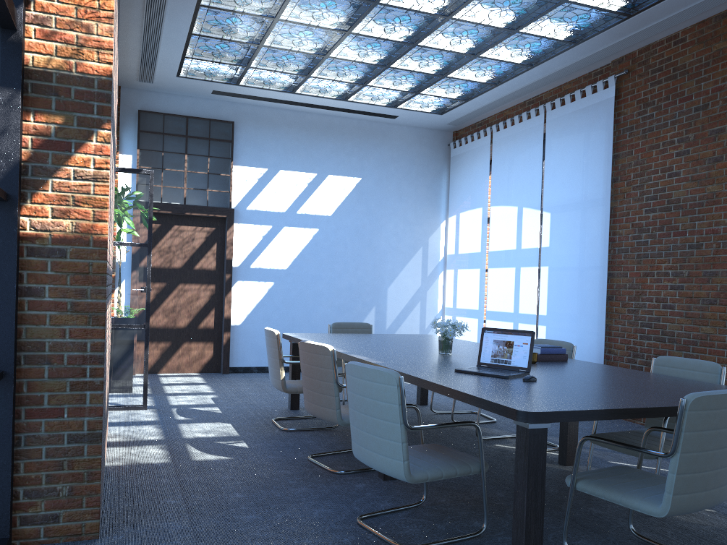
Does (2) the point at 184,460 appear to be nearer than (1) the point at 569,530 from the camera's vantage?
No

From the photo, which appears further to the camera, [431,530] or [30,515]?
[431,530]

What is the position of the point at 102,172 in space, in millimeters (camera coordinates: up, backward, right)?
(503, -3241, -1313)

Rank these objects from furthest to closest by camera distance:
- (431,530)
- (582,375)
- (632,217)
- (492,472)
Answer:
(632,217)
(492,472)
(582,375)
(431,530)

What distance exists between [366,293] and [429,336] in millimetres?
3119

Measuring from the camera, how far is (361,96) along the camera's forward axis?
909cm

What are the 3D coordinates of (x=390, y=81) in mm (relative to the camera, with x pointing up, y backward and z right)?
(2466, -8388, 345)

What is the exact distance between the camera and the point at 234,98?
9.34m

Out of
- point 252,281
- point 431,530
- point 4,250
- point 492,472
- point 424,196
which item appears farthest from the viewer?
point 424,196

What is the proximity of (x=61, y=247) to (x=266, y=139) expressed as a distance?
6799mm

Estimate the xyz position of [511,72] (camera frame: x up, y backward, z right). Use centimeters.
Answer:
(243, -791, 179)

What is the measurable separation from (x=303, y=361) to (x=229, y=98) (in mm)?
5759

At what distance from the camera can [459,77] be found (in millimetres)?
8159

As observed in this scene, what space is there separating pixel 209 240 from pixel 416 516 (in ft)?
21.6

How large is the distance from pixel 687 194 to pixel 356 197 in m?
5.12

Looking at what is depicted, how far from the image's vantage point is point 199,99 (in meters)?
9.36

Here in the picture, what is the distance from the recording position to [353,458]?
4.92m

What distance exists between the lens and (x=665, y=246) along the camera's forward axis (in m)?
6.49

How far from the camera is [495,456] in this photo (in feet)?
16.9

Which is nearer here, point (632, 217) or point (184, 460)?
point (184, 460)

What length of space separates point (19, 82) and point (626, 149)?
605cm

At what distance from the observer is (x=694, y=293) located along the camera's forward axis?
20.1 ft

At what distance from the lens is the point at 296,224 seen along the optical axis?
9849mm
